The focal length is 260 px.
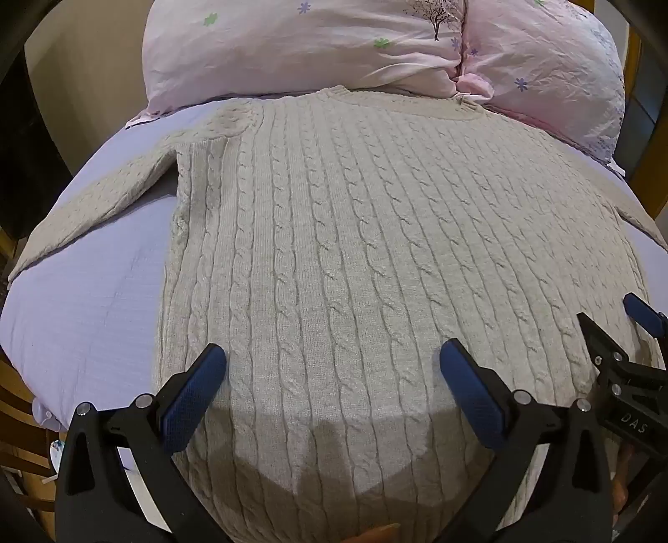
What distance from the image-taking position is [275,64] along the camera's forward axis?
262 mm

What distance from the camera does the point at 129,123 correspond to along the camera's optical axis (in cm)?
37.1

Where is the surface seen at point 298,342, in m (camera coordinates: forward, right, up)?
(0.115, -0.012, -0.027)

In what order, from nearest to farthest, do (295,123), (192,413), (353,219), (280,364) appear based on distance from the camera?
(192,413) → (280,364) → (353,219) → (295,123)

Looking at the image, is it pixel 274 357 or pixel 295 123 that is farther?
pixel 295 123

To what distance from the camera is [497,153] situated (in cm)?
20.4

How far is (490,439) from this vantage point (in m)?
0.06

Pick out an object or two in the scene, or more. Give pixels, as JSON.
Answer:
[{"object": "cream cable-knit sweater", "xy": [355, 234]}, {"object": "lavender bed sheet", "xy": [84, 318]}]

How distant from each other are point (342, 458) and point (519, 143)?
1.220 feet

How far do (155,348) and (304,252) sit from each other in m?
0.10

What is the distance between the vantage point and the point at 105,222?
177 mm

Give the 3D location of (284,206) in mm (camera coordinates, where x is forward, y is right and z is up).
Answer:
(161, -26, 49)

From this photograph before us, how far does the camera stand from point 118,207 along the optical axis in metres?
0.17

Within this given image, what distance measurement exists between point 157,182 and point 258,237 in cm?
15.1

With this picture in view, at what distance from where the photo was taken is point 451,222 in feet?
0.49

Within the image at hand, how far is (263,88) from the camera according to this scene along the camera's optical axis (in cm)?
30.0

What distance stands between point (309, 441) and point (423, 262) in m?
0.11

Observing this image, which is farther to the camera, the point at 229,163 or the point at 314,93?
the point at 314,93
